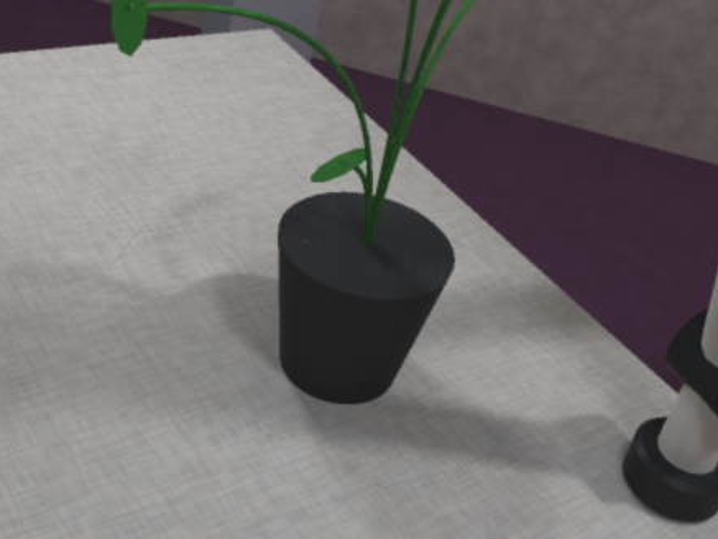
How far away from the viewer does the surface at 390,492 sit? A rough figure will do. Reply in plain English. I'd say 75 cm.
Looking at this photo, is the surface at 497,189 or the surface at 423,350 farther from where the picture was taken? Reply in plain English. The surface at 497,189 sits farther back.
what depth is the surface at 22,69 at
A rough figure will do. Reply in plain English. The surface at 22,69 sits about 110 cm away.
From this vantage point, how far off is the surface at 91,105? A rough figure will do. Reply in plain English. It's 107 cm away.
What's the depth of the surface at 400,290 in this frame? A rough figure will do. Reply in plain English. 74 cm, roughly.
